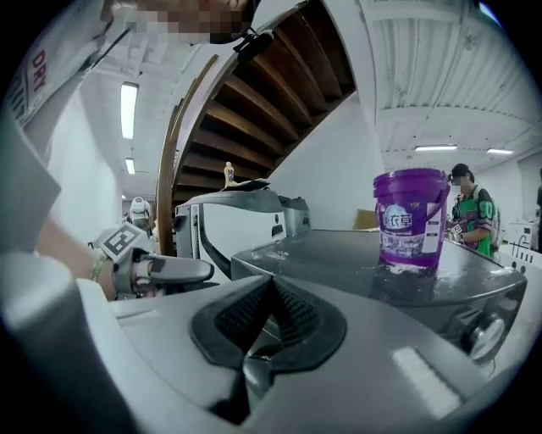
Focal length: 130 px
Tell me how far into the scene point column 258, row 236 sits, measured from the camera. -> 0.569 m
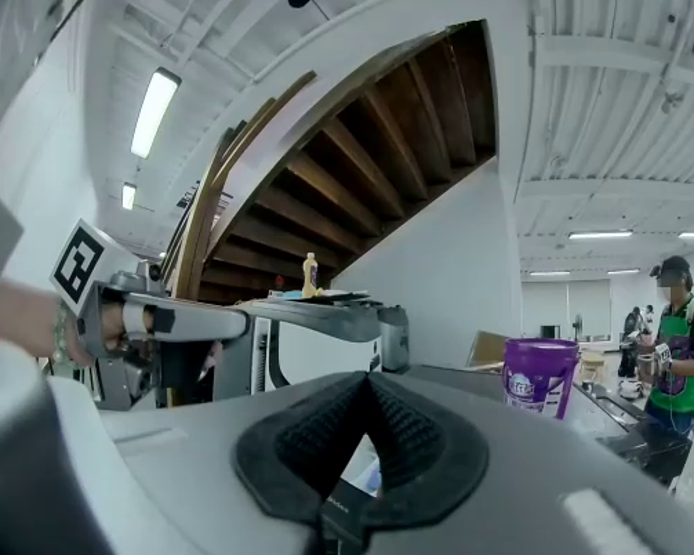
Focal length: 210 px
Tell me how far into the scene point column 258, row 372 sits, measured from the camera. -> 0.687 m
